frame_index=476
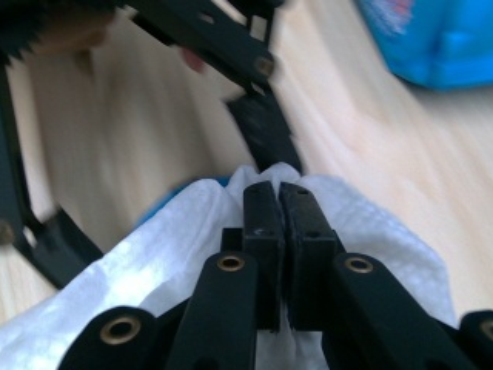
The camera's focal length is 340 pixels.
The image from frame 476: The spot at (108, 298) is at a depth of 7.5 centimetres.
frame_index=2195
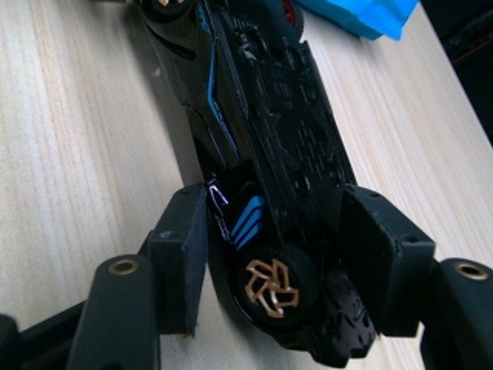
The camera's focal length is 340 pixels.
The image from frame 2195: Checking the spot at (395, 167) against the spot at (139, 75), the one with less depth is the spot at (139, 75).
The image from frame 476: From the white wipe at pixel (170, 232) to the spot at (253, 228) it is 2.2 centimetres.
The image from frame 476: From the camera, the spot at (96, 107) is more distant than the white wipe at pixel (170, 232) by 7.2 centimetres.
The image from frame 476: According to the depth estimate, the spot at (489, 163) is 15.9 centimetres from the camera.
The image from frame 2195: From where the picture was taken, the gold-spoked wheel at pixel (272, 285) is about 8.3 centimetres away.
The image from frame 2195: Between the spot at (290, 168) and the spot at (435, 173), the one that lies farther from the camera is the spot at (435, 173).
